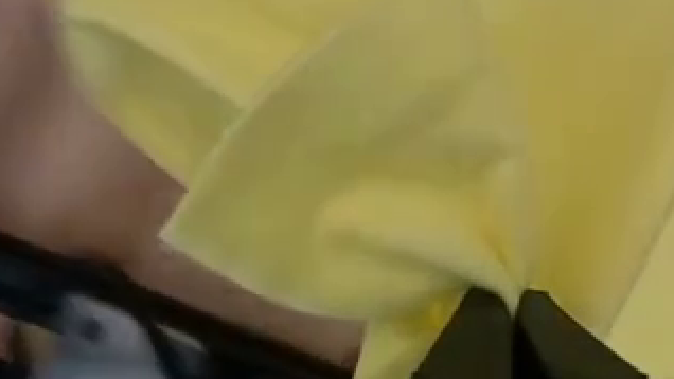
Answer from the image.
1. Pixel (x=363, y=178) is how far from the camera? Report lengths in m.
0.126 m from the camera.
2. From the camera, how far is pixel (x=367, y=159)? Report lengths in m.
I'd estimate 0.124 m.
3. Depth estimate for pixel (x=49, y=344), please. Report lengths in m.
Estimated at 0.280 m.
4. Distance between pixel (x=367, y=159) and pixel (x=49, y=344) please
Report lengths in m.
Close to 0.202 m.
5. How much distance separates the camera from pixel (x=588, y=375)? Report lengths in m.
Estimated at 0.071 m.
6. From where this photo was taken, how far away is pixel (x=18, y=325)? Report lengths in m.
About 0.284 m from the camera.
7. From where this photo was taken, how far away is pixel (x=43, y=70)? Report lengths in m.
Pixel (x=43, y=70) sits about 0.261 m away.
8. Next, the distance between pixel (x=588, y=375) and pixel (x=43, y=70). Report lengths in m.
0.236 m
